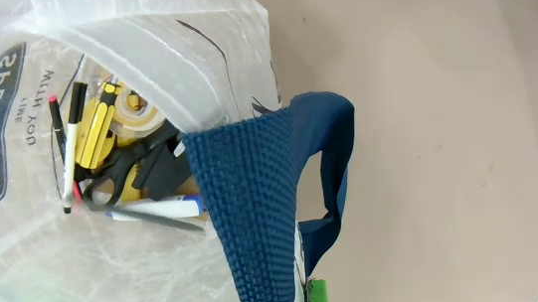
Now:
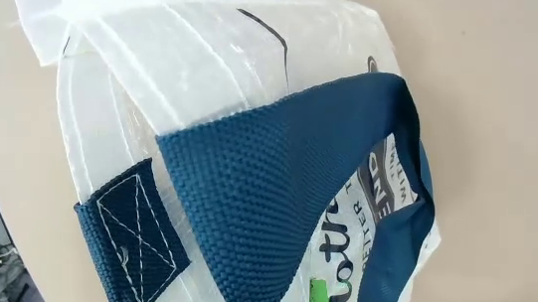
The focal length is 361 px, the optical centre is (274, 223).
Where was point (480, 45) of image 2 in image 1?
[334, 34]
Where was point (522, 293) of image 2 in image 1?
[340, 286]
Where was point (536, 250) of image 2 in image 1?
[358, 245]
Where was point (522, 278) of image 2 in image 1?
[340, 271]
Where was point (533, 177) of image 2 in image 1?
[363, 171]
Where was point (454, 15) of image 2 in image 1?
[316, 1]
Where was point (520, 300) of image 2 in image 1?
[337, 293]
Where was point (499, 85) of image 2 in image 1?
[344, 75]
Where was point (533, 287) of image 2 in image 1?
[352, 283]
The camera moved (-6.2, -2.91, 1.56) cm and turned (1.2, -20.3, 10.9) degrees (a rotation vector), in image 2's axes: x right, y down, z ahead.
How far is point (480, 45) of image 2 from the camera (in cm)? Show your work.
Match in image 1: (334, 34)
Lens distortion: too large to triangulate
Depth by eye ≈ 26.7 cm
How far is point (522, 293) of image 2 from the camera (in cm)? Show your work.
Match in image 1: (340, 286)
Lens distortion: too large to triangulate
Depth by eye ≈ 36.4 cm
